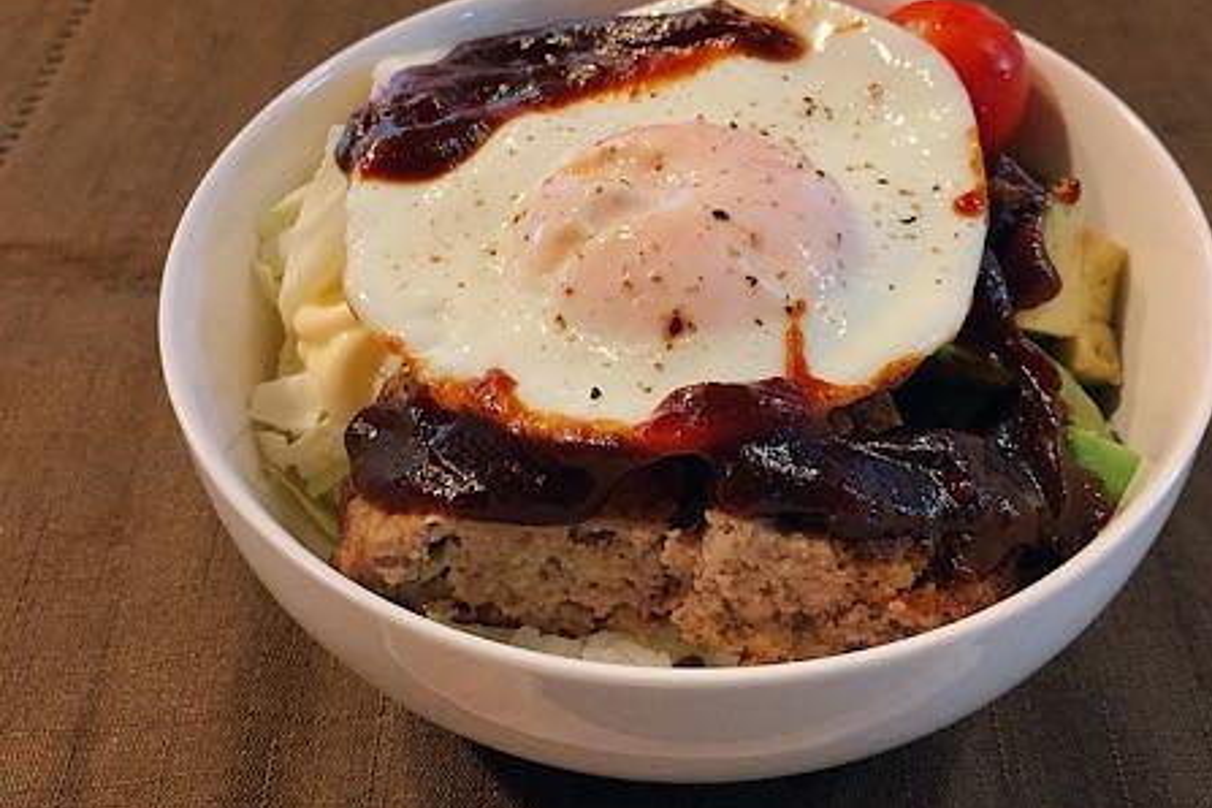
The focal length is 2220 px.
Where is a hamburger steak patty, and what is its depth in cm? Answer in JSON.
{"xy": [660, 581], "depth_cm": 33.7}
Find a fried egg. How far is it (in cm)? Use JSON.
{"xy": [692, 231], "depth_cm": 34.2}
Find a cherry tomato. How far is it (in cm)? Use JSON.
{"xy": [977, 61], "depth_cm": 38.3}
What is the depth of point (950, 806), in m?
0.352
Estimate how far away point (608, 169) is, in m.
0.356
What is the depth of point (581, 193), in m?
0.351
